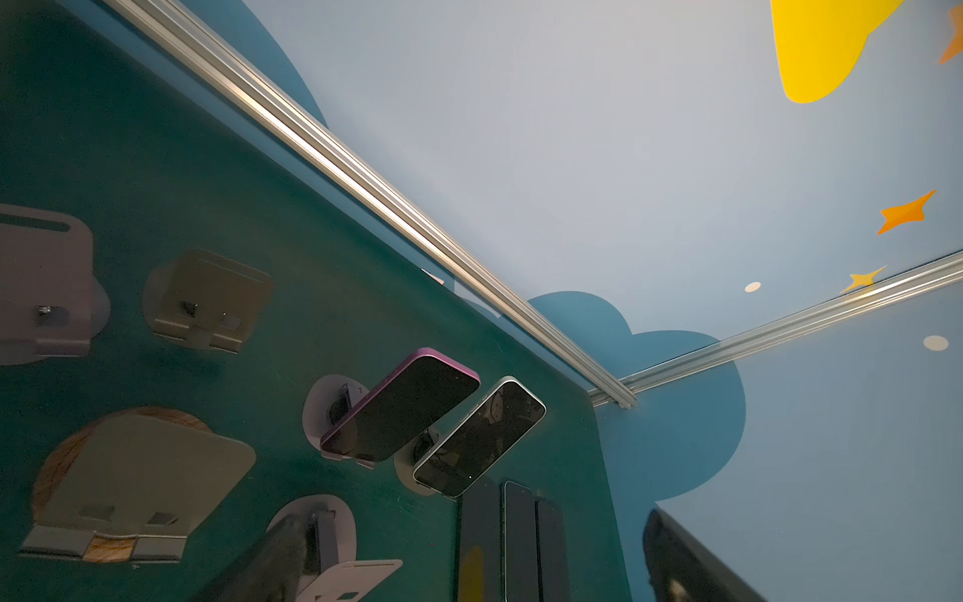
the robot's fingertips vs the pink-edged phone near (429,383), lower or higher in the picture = lower
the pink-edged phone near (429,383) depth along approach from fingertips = 16.0 cm
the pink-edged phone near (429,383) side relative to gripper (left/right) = left
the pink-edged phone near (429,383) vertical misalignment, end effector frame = 6.3 cm down
